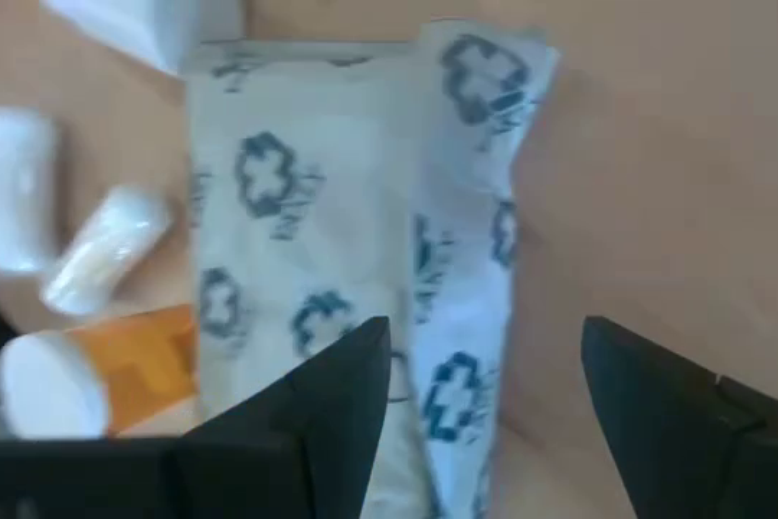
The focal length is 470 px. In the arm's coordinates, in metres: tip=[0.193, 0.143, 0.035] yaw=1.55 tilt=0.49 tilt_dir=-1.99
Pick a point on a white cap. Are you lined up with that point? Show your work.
White cap: at (92, 382)
Spot straight below the gripper: (544, 298)
Gap right in the image ~ -0.135 m
Gap up in the image ~ -0.031 m
Image right, in the arm's axes = (cos(yaw), sin(yaw)) = (cos(1.55), sin(1.55)) = (0.021, 1.000)
Image up, in the arm's axes = (-sin(yaw), cos(yaw)) = (-1.000, 0.021)
Move = gap right * image right + gap up * image up = -0.135 * (0.021, 1.000) + (-0.031) * (-1.000, 0.021) = (0.028, -0.136) m
New position = tip + move = (0.193, 0.143) + (0.028, -0.136) = (0.221, 0.007) m
Length of the move = sqrt(0.028**2 + (-0.136)**2) = 0.139 m
Lined up (within 0.02 m)? 0.139 >= 0.02, so no
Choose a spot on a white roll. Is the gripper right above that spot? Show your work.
White roll: at (110, 247)
Spot straight below the gripper: (544, 298)
Gap right in the image ~ -0.190 m
Gap up in the image ~ 0.006 m
Image right, in the arm's axes = (cos(yaw), sin(yaw)) = (cos(1.55), sin(1.55)) = (0.021, 1.000)
Image up, in the arm's axes = (-sin(yaw), cos(yaw)) = (-1.000, 0.021)
Move = gap right * image right + gap up * image up = -0.190 * (0.021, 1.000) + 0.006 * (-1.000, 0.021) = (-0.010, -0.190) m
New position = tip + move = (0.193, 0.143) + (-0.010, -0.190) = (0.183, -0.047) m
Length of the move = sqrt((-0.010)**2 + (-0.190)**2) = 0.190 m
Lined up (within 0.02 m)? 0.190 >= 0.02, so no
